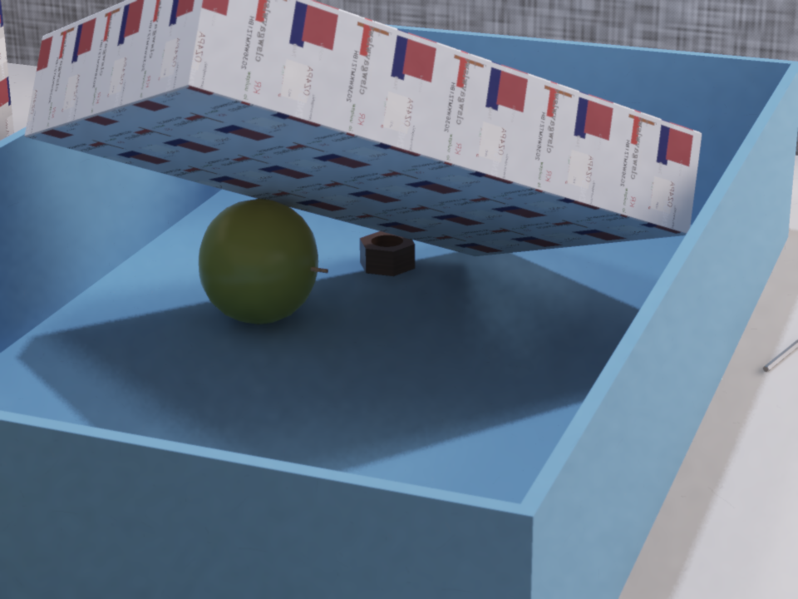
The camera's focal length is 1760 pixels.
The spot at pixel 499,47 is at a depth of 47 inches.
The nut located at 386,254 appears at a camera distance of 43 inches.
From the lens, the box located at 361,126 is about 33 inches away.
